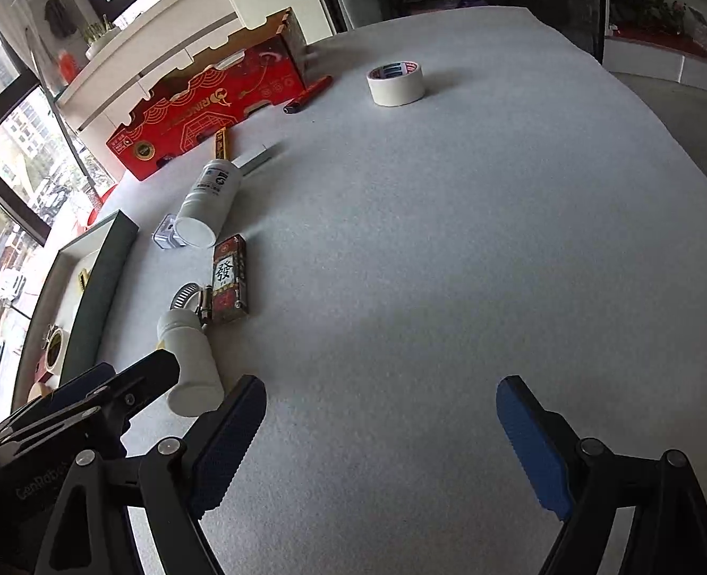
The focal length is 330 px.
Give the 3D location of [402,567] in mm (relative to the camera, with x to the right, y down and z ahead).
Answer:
(19, 125, 105)

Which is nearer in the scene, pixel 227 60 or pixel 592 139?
pixel 592 139

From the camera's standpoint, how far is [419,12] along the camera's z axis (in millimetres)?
726

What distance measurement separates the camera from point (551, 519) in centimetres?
9.5

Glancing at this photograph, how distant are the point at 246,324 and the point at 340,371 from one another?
2.89 inches

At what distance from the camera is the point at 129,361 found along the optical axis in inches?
8.80

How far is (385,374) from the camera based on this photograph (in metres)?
0.156

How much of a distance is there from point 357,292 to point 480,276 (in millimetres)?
68

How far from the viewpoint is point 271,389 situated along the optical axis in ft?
0.561

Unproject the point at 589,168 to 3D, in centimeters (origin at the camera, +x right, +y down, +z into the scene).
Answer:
(16.2, -8.4, 17.3)

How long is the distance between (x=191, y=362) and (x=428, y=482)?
0.438 ft

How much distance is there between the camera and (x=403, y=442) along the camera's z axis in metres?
0.136

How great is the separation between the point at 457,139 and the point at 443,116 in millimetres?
38

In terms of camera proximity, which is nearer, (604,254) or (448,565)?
(448,565)

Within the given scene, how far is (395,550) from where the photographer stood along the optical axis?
0.363 feet

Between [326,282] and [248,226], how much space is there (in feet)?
0.319

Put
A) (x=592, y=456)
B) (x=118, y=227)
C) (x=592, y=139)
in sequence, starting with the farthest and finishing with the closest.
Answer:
(x=118, y=227)
(x=592, y=139)
(x=592, y=456)

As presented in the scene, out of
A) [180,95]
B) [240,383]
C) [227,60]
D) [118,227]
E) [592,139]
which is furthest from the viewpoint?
[227,60]

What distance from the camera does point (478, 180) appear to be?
19.7cm

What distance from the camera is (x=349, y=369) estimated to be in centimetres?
16.3

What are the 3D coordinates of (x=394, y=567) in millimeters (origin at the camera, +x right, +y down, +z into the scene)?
(15, 126, 106)

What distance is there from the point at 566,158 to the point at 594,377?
15.5 centimetres

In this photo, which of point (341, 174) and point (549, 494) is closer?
point (549, 494)
